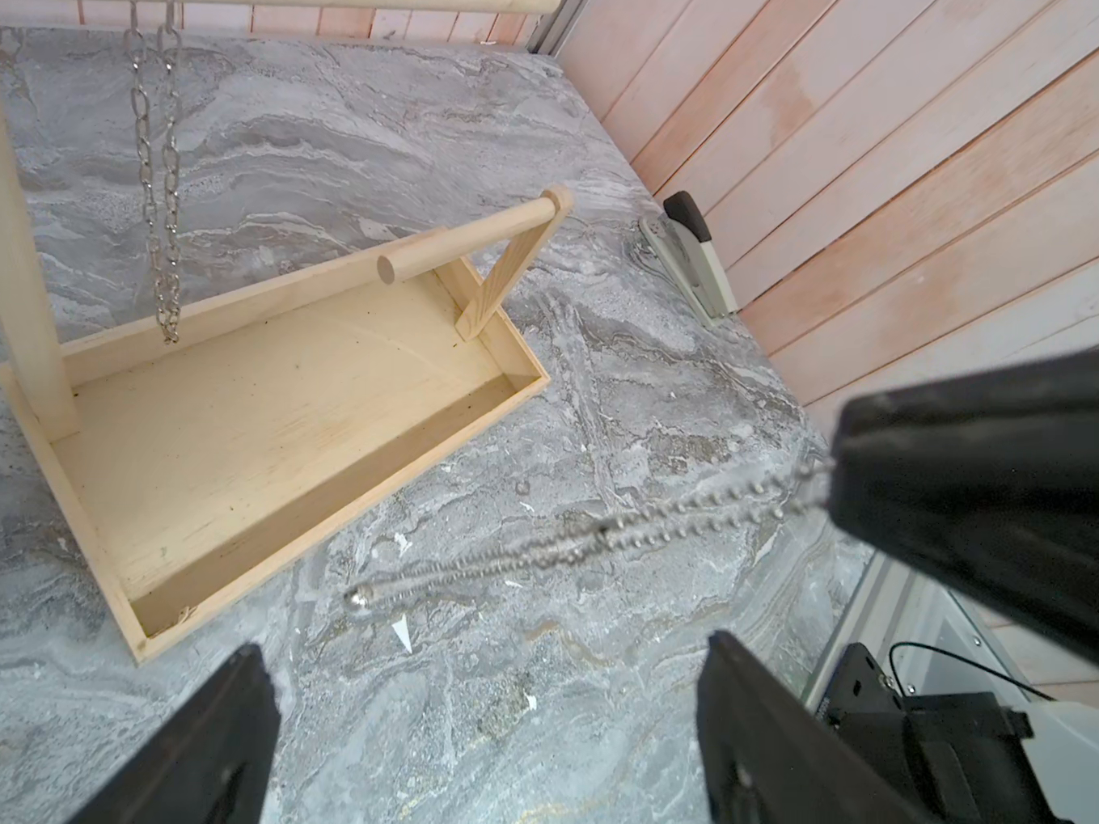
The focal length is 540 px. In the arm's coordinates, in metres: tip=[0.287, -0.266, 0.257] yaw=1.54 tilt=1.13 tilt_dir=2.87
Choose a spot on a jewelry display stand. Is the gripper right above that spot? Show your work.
Jewelry display stand: at (216, 448)
Where the gripper would land: (272, 722)
Offset right in the image ≈ -0.060 m
Offset up in the image ≈ 0.126 m
Image right, in the arm's axes = (cos(yaw), sin(yaw)) = (cos(1.54), sin(1.54)) = (0.031, 1.000)
Image up, in the arm's axes = (-sin(yaw), cos(yaw)) = (-1.000, 0.031)
Move = offset right × image right + offset up × image up = -0.060 × (0.031, 1.000) + 0.126 × (-1.000, 0.031) = (-0.128, -0.056) m
Goal = tip + move = (0.287, -0.266) + (-0.128, -0.056) = (0.159, -0.322) m
Length of the move = √((-0.128)² + (-0.056)²) = 0.140 m
Lined up (within 0.02 m)? 0.140 ≥ 0.02, so no
